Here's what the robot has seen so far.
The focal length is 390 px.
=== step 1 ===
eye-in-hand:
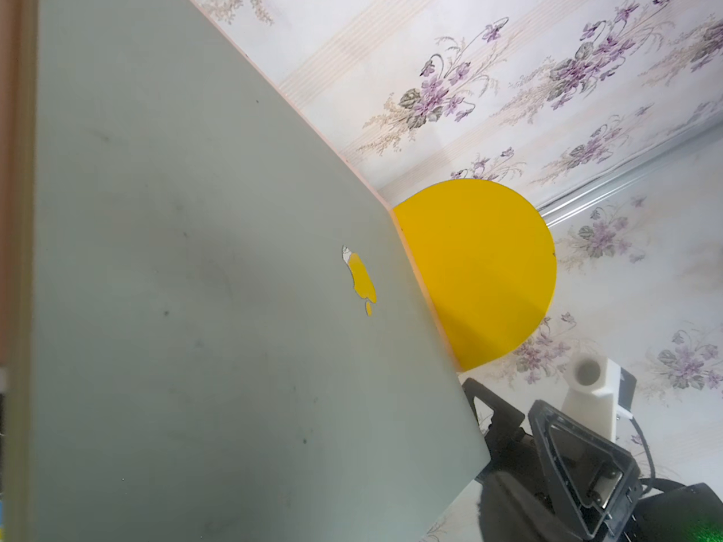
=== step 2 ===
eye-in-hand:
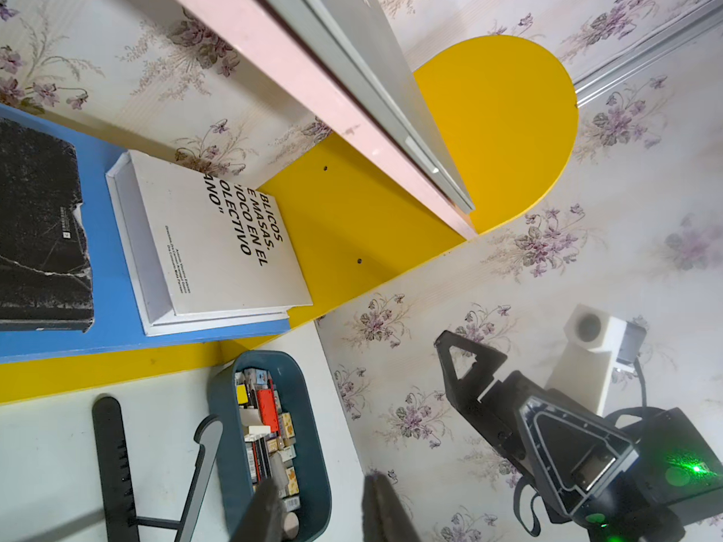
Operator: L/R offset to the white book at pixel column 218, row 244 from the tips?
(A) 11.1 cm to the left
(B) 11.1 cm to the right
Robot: A
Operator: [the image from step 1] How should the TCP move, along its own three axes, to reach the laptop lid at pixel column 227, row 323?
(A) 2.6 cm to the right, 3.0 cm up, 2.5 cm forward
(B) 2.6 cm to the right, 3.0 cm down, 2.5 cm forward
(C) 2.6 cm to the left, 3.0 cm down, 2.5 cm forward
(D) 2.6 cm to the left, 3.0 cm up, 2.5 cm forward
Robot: D
